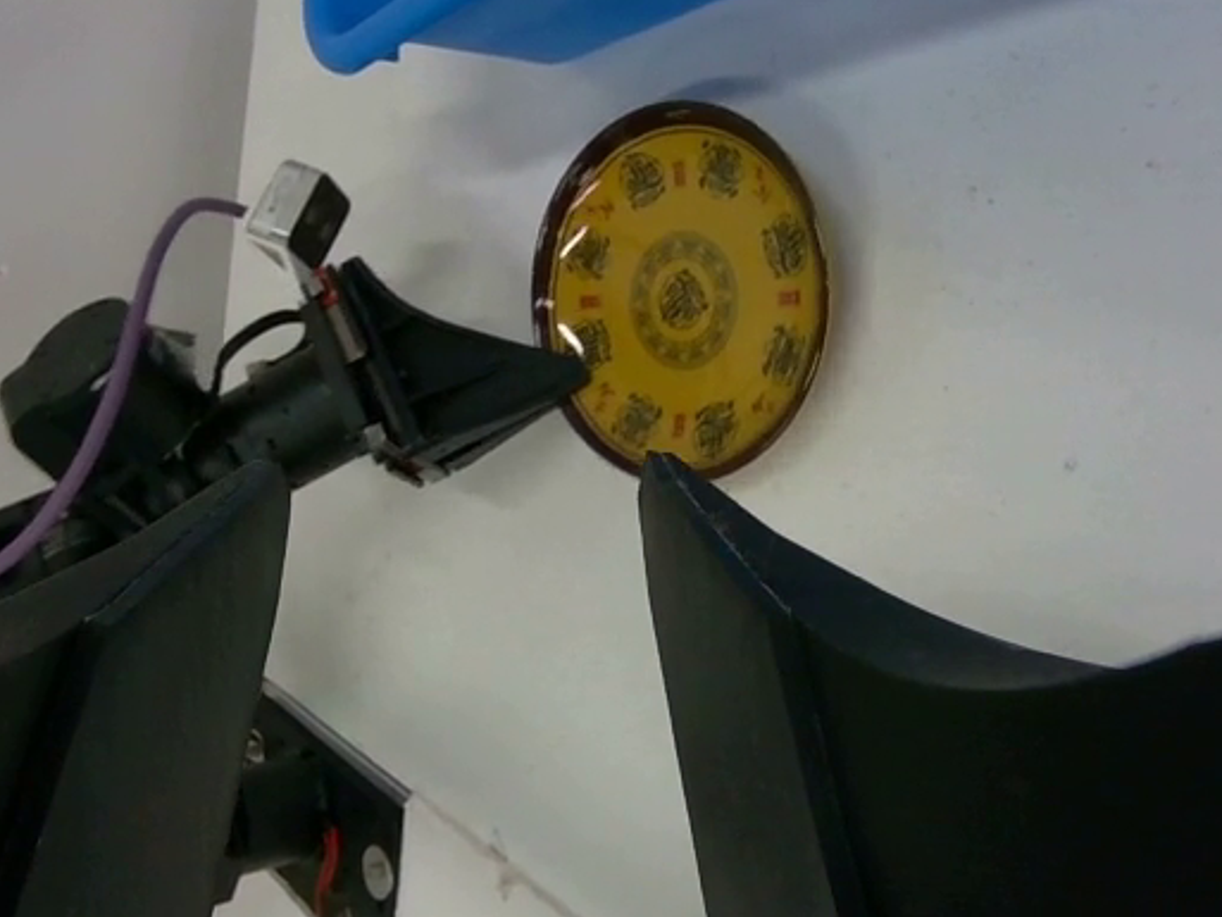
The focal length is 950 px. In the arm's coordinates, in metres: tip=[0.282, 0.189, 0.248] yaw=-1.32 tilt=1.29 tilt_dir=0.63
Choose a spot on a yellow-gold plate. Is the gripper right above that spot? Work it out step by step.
Yellow-gold plate: at (677, 265)
Going straight down, the gripper lands at: (1058, 515)
Error right in the image: about -0.119 m
Error up in the image: about 0.106 m
Image right, in the arm's axes = (cos(yaw), sin(yaw)) = (cos(-1.32), sin(-1.32)) = (0.248, -0.969)
Image up, in the arm's axes = (-sin(yaw), cos(yaw)) = (0.969, 0.248)
Move = error right * image right + error up * image up = -0.119 * (0.248, -0.969) + 0.106 * (0.969, 0.248) = (0.073, 0.142) m
Target = tip + move = (0.282, 0.189) + (0.073, 0.142) = (0.355, 0.331) m
Distance to move = sqrt(0.073^2 + 0.142^2) = 0.160 m
Lined up (within 0.02 m)? 0.160 >= 0.02, so no
